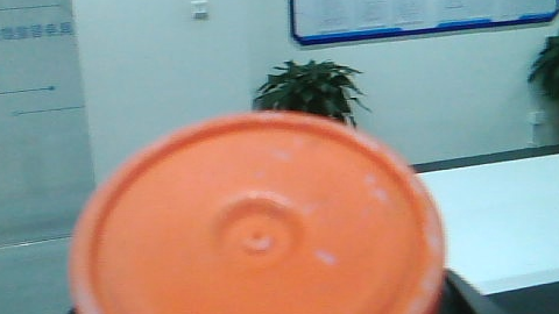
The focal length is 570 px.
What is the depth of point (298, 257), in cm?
7.8
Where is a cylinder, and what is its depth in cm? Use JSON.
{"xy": [256, 262], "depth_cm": 7.8}
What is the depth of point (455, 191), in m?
1.181
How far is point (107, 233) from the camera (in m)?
0.081
